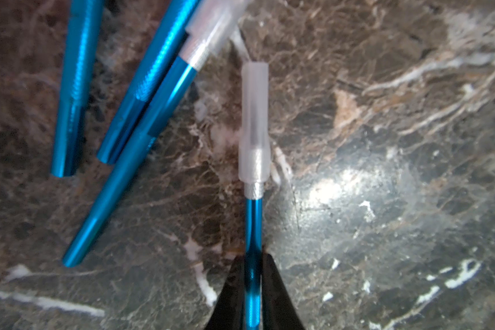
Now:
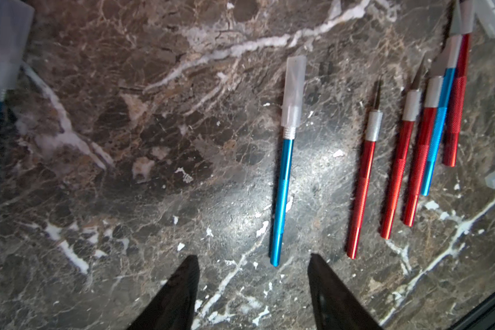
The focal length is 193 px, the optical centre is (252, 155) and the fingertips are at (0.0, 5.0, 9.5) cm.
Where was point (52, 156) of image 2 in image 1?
[223, 156]
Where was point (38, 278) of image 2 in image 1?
[157, 300]
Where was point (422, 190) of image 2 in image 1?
out of view
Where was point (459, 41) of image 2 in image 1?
out of view
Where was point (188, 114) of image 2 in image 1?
[405, 134]
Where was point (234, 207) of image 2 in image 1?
[408, 263]
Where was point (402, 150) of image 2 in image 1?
out of view
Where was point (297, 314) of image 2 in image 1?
out of view
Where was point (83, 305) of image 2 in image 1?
out of view
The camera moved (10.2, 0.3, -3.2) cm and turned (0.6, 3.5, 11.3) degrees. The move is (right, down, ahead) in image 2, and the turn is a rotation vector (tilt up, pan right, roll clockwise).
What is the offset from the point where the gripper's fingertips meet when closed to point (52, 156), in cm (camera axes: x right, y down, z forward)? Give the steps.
In image 1: (223, 156)
Lens distortion: small
Without the rotation = (223, 156) rotated by (-0.6, -3.5, -11.3) degrees = (212, 165)
Disparity in x = 212 - 52 = 160 px
Pixels from centre = 212 - 252 = -40 px
Depth = (focal length · move right - pixels from centre · move ahead) / disparity = (193 · 10.2 - (-40) · (-3.2)) / 160 = (1968.6 - 128) / 160 = 1840.6 / 160 = 11.5 cm
Right of the camera = (x - centre x) · depth / focal length = (52 - 252) · 11.5 / 193 = -11.9 cm
Down from the camera = (y - centre y) · depth / focal length = (156 - 155) · 11.5 / 193 = 0.1 cm
Offset = (right, down, depth) - fingertips = (-11.9, 0.1, 11.5) - (0.0, 5.0, 9.5) = (-11.9, -4.9, 2.0) cm
Between the fingers? no
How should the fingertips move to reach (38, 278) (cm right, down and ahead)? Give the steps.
In image 1: (157, 300)
Lens distortion: small
Without the rotation = (157, 300) rotated by (-0.6, -3.5, -11.3) degrees = (173, 325)
Disparity in x = 173 - 38 = 135 px
Pixels from centre = 173 - 252 = -79 px
Depth = (focal length · move right - pixels from centre · move ahead) / disparity = (193 · 10.2 - (-79) · (-3.2)) / 135 = (1968.6 - 252.8) / 135 = 1715.8 / 135 = 12.7 cm
Right of the camera ≈ -14.1 cm
Down from the camera ≈ 7.6 cm
Offset = (right, down, depth) - fingertips = (-14.1, 7.6, 12.7) - (0.0, 5.0, 9.5) = (-14.1, 2.6, 3.2) cm
Between the fingers? no
